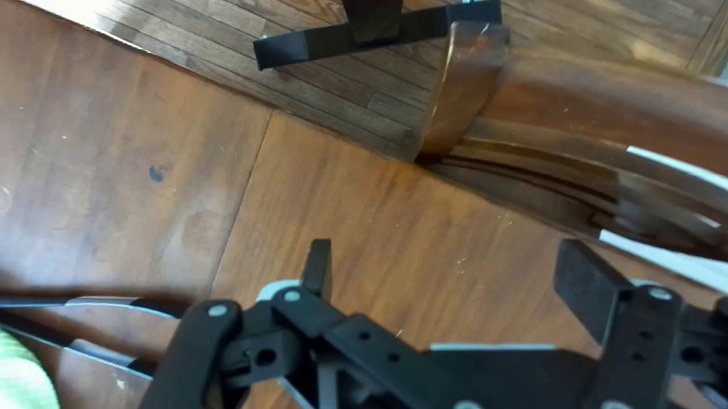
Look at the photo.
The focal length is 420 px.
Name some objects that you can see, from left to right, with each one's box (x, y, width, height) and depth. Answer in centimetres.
- light green cloth: [0, 330, 60, 79], 49.2 cm
- black metal stand: [253, 0, 249, 70], 101.8 cm
- brown wooden chair: [416, 22, 312, 238], 36.1 cm

